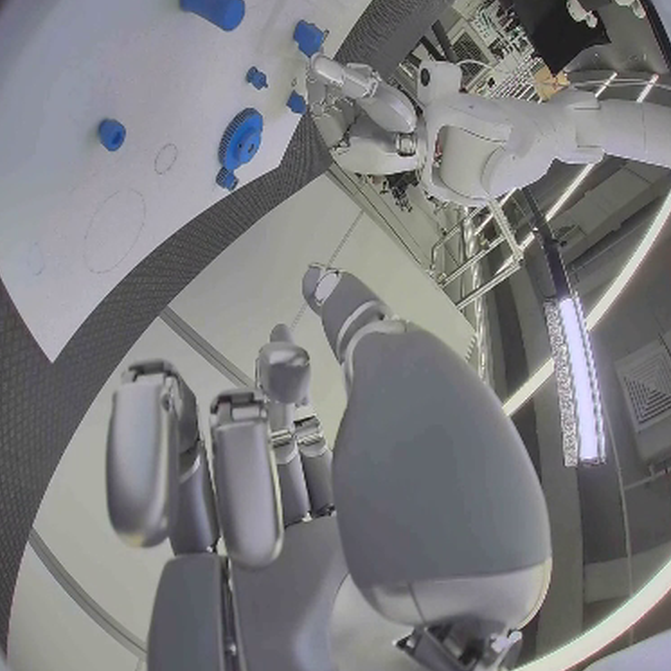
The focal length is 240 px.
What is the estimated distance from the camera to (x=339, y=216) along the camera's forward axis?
1378 mm

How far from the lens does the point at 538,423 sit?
1.79 meters

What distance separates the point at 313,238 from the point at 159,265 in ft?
3.64

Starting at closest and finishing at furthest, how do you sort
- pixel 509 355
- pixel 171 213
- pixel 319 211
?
pixel 171 213
pixel 319 211
pixel 509 355

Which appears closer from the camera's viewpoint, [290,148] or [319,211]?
[290,148]

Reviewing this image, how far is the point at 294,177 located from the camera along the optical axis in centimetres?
54.1

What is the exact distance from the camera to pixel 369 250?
136.5 centimetres

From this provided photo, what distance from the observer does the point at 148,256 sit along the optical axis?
0.23 metres

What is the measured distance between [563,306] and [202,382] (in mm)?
1241

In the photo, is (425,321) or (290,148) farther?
(425,321)

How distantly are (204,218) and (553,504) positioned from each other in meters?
2.65

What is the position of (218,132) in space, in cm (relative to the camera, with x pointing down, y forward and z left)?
(-17.1, 20.9, 12.3)

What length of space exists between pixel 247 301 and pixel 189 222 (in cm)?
79.9

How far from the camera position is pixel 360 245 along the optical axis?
1.37 m

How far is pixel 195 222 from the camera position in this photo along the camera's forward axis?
0.29m

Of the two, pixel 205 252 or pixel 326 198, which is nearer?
pixel 205 252

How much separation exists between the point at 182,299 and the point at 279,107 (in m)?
0.82

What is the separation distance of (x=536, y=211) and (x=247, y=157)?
78.7cm

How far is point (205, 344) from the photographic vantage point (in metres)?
0.91

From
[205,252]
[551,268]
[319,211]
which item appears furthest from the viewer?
[319,211]

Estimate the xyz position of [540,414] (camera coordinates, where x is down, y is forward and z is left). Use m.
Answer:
(0.573, 1.797, -2.011)

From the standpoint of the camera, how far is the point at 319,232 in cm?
132.7

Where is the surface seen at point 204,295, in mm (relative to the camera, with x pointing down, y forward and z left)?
(-141, 934, 544)
